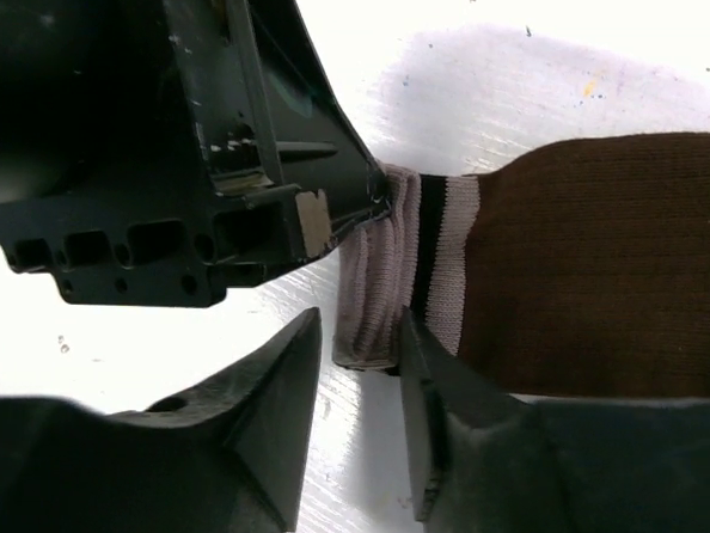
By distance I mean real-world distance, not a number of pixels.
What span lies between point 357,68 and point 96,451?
0.579ft

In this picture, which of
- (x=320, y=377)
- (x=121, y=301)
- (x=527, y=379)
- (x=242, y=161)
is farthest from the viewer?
(x=320, y=377)

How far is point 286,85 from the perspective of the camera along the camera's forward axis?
0.371 ft

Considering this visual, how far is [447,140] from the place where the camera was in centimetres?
16.8

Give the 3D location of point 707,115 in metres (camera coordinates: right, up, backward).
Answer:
(0.110, 0.047, -0.140)

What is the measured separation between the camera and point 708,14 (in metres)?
0.145

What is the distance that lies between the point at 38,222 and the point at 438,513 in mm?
84

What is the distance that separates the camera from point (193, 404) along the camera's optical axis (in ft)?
0.253

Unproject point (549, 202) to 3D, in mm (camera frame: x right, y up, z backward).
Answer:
(61, 20, -145)

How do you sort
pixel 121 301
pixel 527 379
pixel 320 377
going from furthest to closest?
pixel 320 377, pixel 527 379, pixel 121 301

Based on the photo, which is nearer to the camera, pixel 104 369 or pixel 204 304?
pixel 204 304

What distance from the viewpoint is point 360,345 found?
0.152 meters

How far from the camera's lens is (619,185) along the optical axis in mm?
139

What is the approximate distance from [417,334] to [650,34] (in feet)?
0.423

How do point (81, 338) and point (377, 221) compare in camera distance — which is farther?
point (81, 338)

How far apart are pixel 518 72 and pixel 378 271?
0.287ft

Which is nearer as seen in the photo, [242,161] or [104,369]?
[242,161]

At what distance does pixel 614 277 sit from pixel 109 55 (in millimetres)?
137

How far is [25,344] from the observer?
22.1 cm

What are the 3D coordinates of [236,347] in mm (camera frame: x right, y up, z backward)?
(-46, -31, -183)

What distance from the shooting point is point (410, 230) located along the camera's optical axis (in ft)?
0.515

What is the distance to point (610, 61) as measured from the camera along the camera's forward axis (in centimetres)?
15.3

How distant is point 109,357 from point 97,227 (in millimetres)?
147
